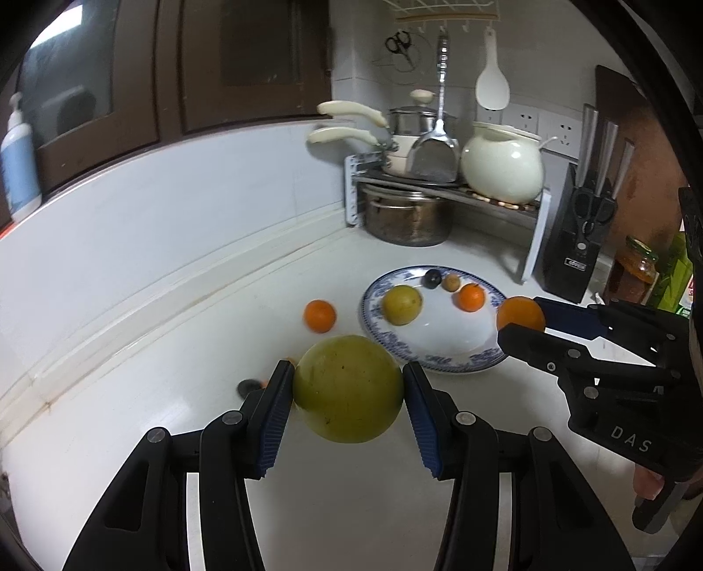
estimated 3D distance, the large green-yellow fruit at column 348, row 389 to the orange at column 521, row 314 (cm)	10.7
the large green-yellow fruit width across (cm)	4.2
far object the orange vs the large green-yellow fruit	orange
